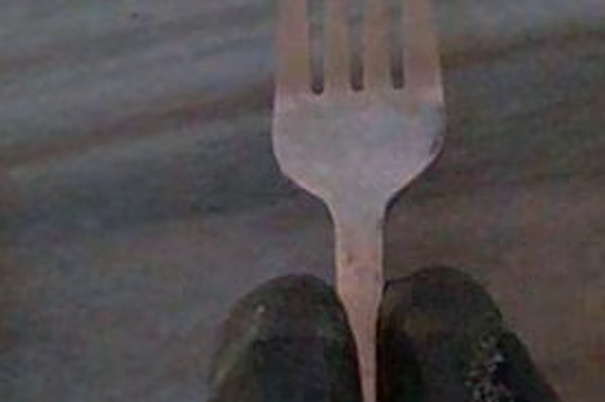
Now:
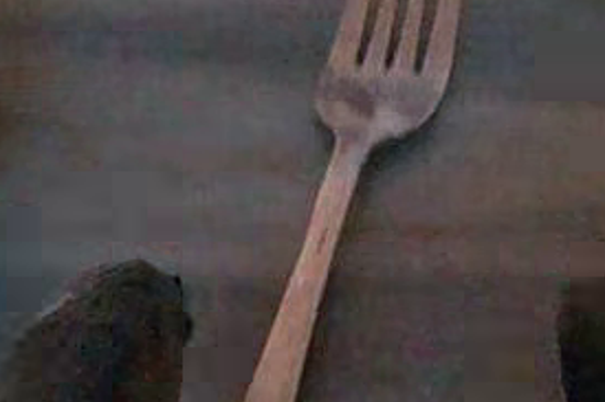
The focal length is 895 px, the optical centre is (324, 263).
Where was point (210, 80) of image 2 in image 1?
[204, 236]
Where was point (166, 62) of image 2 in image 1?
[150, 225]
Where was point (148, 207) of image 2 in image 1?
out of view
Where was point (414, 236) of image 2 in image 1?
out of view
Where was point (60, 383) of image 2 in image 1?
on the gripper
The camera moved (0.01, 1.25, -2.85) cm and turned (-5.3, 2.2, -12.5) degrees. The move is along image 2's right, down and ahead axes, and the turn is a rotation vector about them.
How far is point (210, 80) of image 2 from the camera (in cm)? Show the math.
Same point in image 1: (204, 236)
Lens distortion: small
With the camera's turn undone = (204, 236) rotated by (5.3, -2.2, 12.5) degrees = (186, 123)
Disparity in y = 123 - 80 = 43 px
Pixels from centre = 123 - 263 = -140 px
Depth = (focal length × move down - pixels from centre × move ahead) / disparity = (895 × 1.25 - (-140) × (-2.85)) / 43 = (1118.75 - 399) / 43 = 719.75 / 43 = 16.7 cm
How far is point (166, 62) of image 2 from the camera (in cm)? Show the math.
Same point in image 1: (150, 225)
Lens distortion: small
With the camera's turn undone = (150, 225) rotated by (5.3, -2.2, 12.5) degrees = (134, 100)
Disparity in y = 100 - 62 = 38 px
Pixels from centre = 100 - 263 = -163 px
Depth = (focal length × move down - pixels from centre × move ahead) / disparity = (895 × 1.25 - (-163) × (-2.85)) / 38 = (1118.75 - 464.55) / 38 = 654.2 / 38 = 17.2 cm
